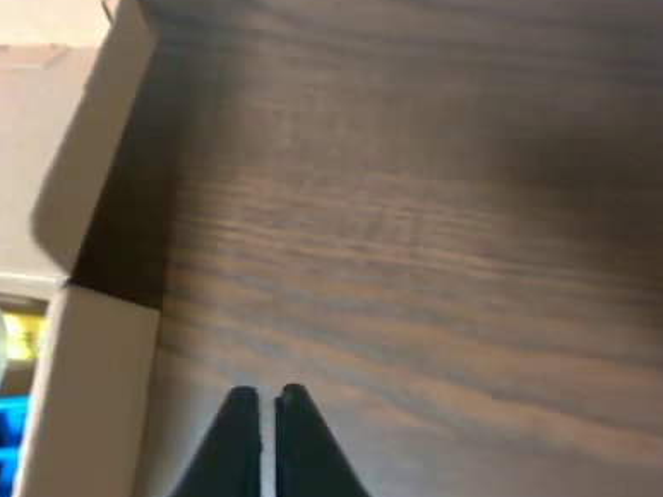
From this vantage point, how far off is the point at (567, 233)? about 0.291 m
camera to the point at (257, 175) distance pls about 0.315 m
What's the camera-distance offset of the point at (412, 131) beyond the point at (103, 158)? about 0.088 m
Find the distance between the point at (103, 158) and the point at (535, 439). about 0.233 m
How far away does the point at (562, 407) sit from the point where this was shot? about 0.276 m
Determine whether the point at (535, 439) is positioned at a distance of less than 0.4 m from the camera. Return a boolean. true
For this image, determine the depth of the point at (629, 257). about 0.286 m
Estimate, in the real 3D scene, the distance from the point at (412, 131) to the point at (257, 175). about 0.089 m
